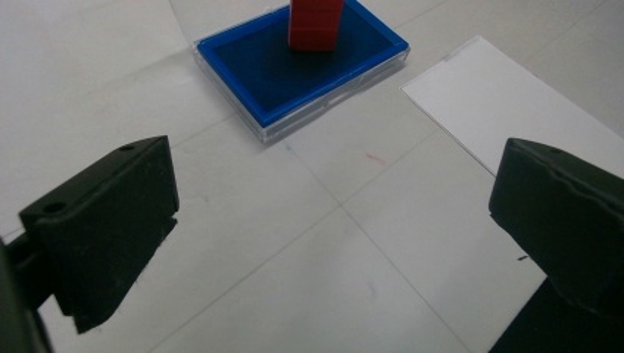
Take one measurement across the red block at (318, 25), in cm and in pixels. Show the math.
Actual size ≈ 3.2 cm
Edge pixels: (289, 25), (337, 25)
Apparent size = 337 − 289 = 48 px
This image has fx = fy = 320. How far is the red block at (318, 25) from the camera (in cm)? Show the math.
Depth = focal length × actual size / apparent size = 320 × 3.2 / 48 = 21.3 cm
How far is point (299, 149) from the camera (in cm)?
20.7
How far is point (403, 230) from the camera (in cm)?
18.8
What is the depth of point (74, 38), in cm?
23.0
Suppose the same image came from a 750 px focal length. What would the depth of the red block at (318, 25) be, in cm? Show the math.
Depth = focal length × actual size / apparent size = 750 × 3.2 / 48 = 50.0 cm
